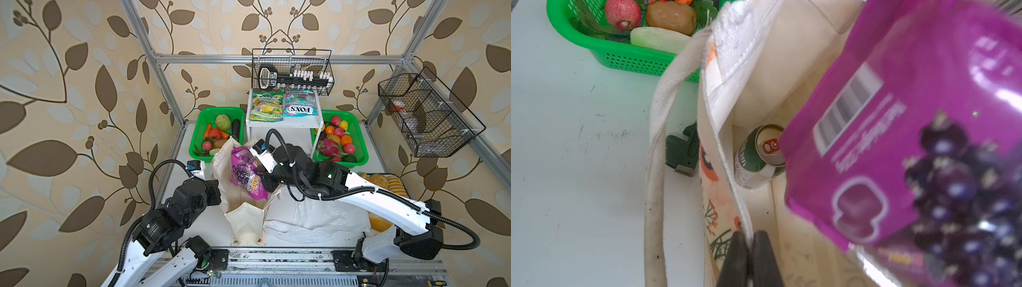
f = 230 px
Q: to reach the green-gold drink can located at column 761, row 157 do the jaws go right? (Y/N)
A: Y
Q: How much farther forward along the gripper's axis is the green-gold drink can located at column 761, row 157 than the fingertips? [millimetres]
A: around 170 mm
